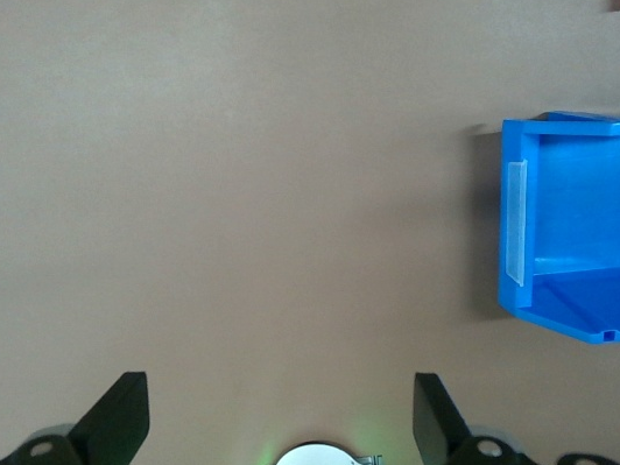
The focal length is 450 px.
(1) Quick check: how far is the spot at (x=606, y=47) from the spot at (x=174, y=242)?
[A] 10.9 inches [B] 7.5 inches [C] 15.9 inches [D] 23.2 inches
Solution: D
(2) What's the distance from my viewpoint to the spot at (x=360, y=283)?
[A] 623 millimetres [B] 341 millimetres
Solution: A
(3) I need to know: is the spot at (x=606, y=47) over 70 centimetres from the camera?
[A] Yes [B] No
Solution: B
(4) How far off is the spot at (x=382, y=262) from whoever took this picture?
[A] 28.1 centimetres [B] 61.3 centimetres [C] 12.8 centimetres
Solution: B
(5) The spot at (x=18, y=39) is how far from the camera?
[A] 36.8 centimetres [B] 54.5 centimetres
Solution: B
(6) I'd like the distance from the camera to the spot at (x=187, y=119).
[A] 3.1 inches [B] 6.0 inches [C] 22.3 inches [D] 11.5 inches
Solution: C
